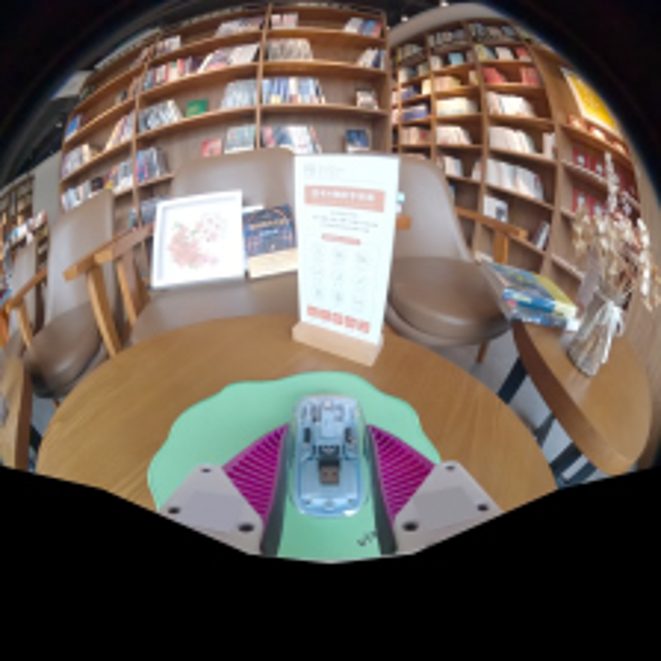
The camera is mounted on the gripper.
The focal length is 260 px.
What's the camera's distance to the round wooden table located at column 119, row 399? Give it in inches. 8.6
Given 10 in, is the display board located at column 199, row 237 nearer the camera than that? No
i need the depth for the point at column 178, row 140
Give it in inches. 47.7
